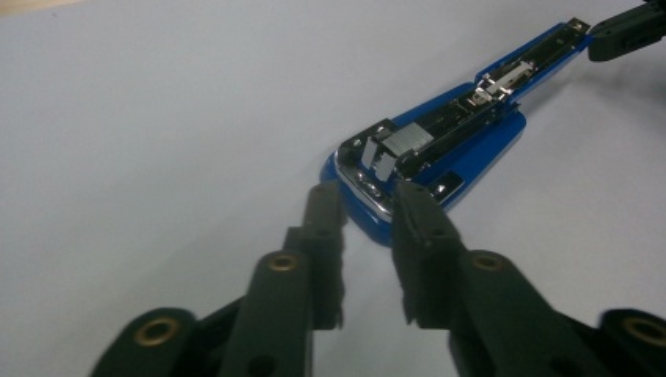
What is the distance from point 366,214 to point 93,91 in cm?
16.1

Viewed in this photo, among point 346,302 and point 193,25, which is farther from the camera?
point 193,25

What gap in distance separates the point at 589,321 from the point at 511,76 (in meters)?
0.132

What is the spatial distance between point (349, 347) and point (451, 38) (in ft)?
0.825

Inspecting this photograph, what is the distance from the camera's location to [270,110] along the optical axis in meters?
0.194

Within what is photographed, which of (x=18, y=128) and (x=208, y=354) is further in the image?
(x=18, y=128)

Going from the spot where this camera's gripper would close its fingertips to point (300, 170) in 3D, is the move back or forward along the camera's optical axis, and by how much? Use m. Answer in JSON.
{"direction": "forward", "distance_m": 0.059}

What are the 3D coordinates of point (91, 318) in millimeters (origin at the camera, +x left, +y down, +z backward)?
(85, 46, -119)

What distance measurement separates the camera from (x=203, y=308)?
0.414 ft

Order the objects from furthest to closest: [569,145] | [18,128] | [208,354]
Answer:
[569,145]
[18,128]
[208,354]

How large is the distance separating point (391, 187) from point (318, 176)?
41mm

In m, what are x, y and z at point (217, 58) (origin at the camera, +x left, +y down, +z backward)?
(0.072, -0.082, -0.214)

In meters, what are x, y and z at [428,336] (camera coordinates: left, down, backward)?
(-0.038, 0.058, -0.132)

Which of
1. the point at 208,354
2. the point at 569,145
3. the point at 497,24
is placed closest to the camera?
the point at 208,354

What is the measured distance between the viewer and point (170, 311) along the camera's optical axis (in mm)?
63

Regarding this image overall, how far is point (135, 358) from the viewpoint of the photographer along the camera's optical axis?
5.3cm

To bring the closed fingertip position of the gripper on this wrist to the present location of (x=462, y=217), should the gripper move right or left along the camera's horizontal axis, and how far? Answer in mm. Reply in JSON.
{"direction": "right", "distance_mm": 55}

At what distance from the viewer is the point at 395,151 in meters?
0.135

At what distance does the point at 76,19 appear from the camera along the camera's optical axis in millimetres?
217

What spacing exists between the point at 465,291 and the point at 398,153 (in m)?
0.078

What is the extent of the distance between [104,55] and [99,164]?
0.086m

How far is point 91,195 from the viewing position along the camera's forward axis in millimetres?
147

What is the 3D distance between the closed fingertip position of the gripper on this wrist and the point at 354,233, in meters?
0.045

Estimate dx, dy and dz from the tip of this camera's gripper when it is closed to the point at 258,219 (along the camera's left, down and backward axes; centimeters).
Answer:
(4.3, 0.7, -3.9)

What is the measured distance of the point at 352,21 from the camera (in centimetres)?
26.7

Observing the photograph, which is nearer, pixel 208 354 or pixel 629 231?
pixel 208 354

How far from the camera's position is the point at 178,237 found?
0.464 ft
